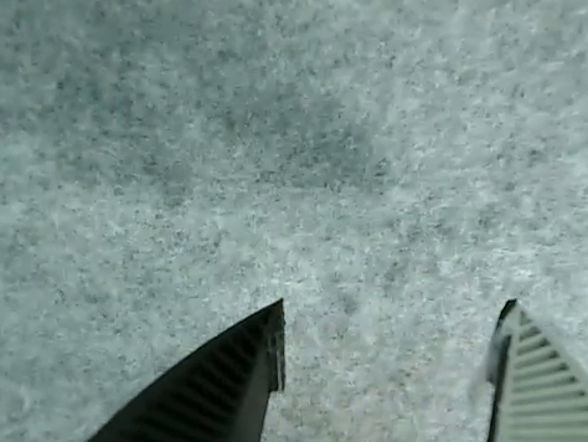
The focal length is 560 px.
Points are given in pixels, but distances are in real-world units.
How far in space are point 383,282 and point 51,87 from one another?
97 mm

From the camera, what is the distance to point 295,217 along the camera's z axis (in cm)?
14.8

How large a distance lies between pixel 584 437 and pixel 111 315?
125 mm

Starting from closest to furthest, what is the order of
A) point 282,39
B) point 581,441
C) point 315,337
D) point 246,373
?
1. point 581,441
2. point 246,373
3. point 282,39
4. point 315,337

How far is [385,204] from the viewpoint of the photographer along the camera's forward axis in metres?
0.14

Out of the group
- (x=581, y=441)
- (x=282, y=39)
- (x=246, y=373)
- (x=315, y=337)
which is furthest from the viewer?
(x=315, y=337)

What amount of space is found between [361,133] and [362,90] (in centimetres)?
1.0

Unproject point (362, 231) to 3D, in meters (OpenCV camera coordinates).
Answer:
(0.018, 0.003, 0.148)

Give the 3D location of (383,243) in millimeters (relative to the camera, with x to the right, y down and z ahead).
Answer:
(24, 6, 150)

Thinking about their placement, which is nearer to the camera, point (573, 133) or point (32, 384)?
point (573, 133)

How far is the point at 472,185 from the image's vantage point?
0.14 meters

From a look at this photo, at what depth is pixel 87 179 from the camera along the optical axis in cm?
14.6

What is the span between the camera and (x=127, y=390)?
17.4 centimetres

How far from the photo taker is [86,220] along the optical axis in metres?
0.15

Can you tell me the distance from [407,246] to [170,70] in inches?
2.93

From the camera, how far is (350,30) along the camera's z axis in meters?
0.13

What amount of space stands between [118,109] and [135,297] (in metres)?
0.05

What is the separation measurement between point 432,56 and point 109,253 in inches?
3.84

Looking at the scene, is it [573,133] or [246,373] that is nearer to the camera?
[246,373]

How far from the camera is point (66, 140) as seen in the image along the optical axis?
0.14m

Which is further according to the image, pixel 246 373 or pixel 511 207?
pixel 511 207

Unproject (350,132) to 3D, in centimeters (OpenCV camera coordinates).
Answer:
(1.4, -2.2, 13.8)

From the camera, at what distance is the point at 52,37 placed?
0.13 metres
